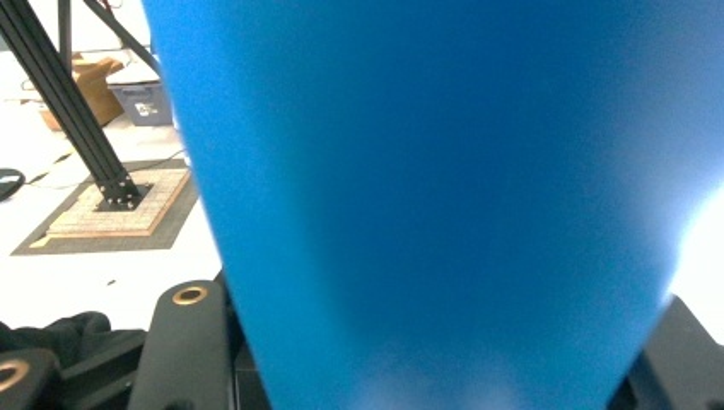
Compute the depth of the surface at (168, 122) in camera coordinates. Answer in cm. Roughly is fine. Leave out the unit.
240

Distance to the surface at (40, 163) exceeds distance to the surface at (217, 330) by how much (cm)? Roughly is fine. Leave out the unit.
201

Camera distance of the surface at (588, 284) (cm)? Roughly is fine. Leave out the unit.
5

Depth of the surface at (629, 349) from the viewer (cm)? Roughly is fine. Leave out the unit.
6

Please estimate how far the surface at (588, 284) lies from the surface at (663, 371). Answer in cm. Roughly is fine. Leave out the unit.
3

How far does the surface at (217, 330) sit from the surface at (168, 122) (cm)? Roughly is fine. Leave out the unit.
269

